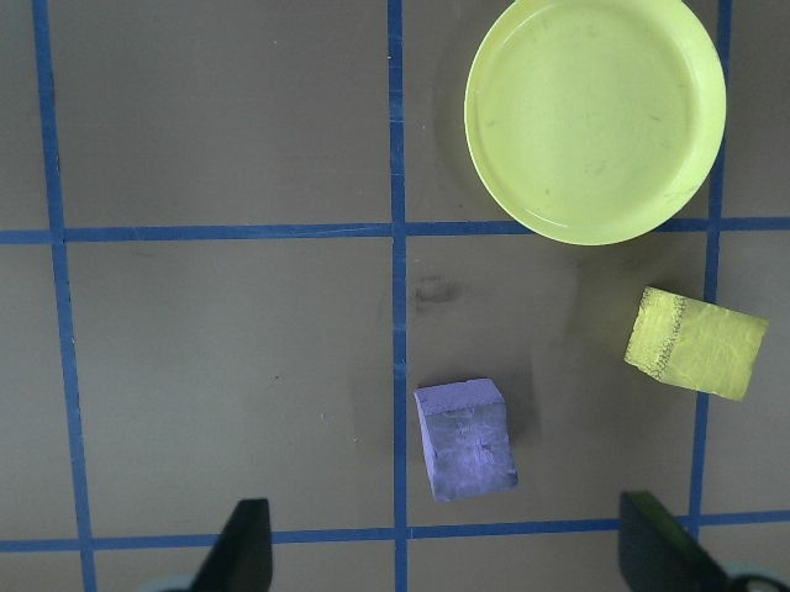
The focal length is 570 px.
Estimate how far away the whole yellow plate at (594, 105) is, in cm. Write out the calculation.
True size ≈ 18.1 cm
Opposite edges: (465, 122), (723, 122)
Apparent size = 723 - 465 = 258 px
Depth = focal length * true size / apparent size = 570 * 18.1 / 258 = 40.0 cm
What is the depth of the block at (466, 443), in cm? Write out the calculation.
True size ≈ 7.8 cm
Opposite edges: (456, 383), (475, 495)
Apparent size = sqrt((475 - 456)^2 + (495 - 383)^2) = 114 px
Depth = focal length * true size / apparent size = 570 * 7.8 / 114 = 39.0 cm
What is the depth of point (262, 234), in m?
0.410
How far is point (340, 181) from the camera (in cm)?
40.7
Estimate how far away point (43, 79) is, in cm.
38.7
